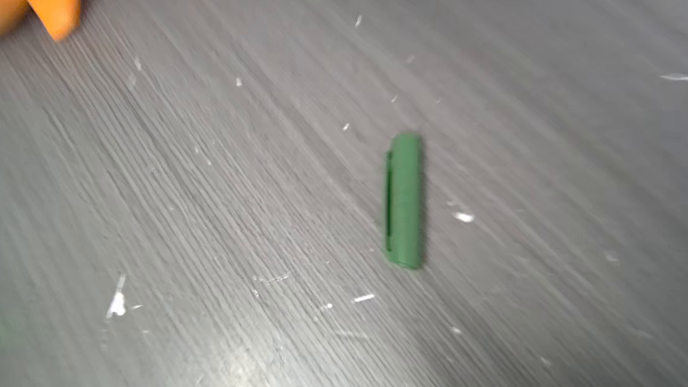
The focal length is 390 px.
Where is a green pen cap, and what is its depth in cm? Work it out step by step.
Location: (405, 156)
Edge pixels: (402, 133), (402, 266)
Apparent size = 266 − 133 = 133 px
True size ≈ 5.8 cm
Depth = focal length × true size ÷ apparent size = 390 × 5.8 ÷ 133 = 17.0 cm
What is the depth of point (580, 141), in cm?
17.6
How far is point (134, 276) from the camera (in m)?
0.206
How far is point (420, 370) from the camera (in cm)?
16.9
